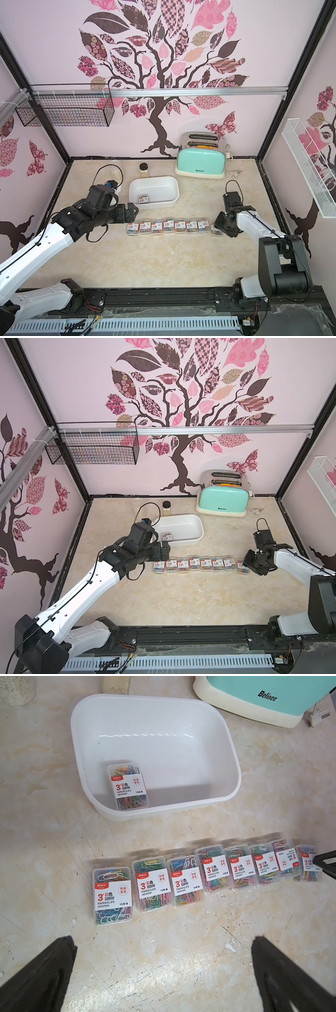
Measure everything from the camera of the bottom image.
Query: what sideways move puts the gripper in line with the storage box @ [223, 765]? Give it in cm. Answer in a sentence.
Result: The side offset from the fingertips to the storage box @ [223, 765] works out to 11.3cm right.
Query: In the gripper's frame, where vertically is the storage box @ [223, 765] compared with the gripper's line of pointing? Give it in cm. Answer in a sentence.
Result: Seen from the wrist camera, the storage box @ [223, 765] sits off the gripper axis vertically, at 4.8cm up.
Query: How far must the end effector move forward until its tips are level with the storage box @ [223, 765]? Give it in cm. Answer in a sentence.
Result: Along the gripper's pointing direction, the storage box @ [223, 765] lies ahead of the fingertips by 29.0cm.
